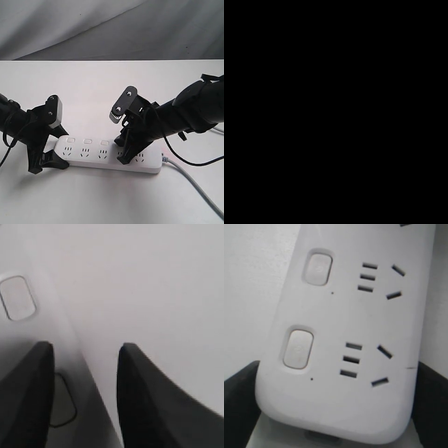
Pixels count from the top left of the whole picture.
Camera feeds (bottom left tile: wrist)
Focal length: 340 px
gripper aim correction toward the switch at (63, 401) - Left by 8 millimeters, down by 5 millimeters
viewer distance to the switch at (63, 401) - 121 millimeters
